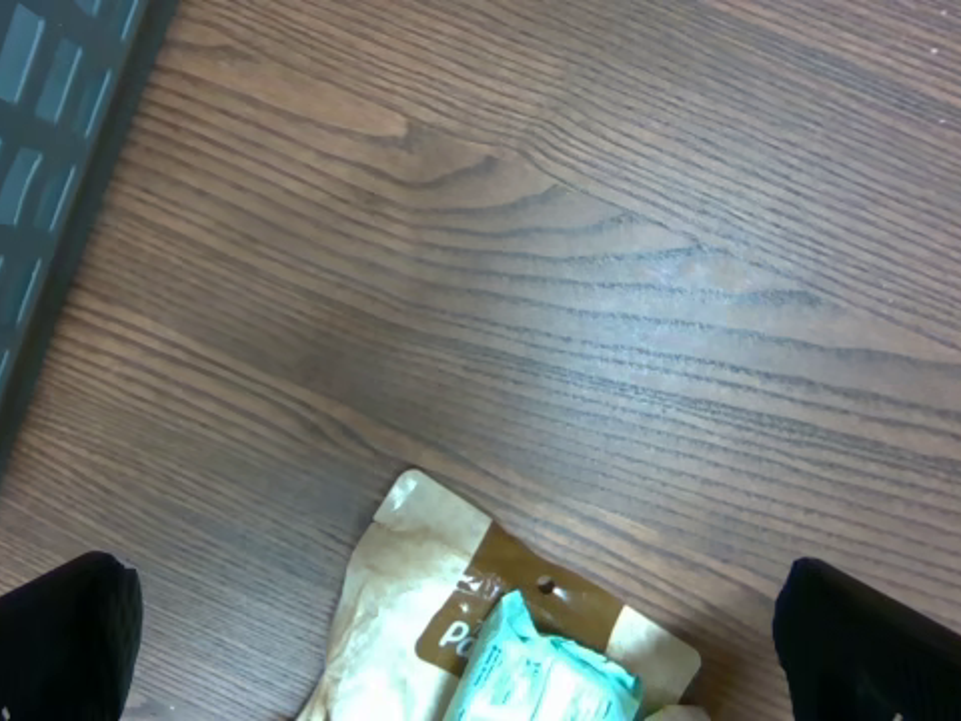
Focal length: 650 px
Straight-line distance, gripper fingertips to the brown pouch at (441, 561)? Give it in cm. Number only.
17.5
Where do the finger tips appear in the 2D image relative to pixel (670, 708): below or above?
above
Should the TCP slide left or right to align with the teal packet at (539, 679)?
right
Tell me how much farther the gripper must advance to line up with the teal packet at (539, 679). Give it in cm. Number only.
9.9
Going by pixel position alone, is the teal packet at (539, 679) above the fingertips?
no
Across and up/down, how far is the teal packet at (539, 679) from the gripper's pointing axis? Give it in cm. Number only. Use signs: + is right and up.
3.7, -14.6
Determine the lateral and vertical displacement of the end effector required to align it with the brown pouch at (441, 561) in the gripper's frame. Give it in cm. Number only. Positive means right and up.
-0.1, -11.7
